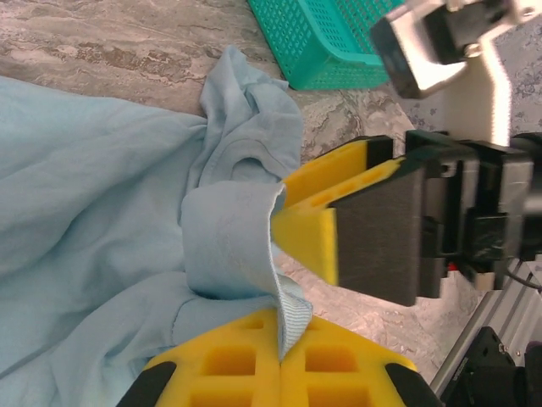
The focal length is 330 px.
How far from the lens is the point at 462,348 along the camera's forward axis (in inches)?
17.35

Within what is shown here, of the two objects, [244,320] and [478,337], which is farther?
[478,337]

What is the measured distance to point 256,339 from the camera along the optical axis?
0.240ft

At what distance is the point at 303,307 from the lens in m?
0.08

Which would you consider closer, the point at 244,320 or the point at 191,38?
the point at 244,320

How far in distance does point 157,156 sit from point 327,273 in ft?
0.70

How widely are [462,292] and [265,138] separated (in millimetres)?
377

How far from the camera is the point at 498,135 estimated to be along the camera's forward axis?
5.64 inches

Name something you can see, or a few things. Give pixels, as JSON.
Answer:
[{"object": "basket", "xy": [330, 42]}]

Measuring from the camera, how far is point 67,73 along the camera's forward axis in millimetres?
317

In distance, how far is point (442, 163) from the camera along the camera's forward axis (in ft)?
0.41

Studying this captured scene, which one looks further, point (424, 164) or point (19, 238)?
point (19, 238)

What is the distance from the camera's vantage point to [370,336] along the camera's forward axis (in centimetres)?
37.3

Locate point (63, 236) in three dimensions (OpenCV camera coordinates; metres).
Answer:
(-0.160, 0.025, 0.249)

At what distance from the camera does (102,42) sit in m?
0.35

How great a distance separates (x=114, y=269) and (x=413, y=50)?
9.50 inches

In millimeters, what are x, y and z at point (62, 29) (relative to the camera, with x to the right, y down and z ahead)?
(-216, -177, 333)

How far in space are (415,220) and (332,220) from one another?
0.03 meters
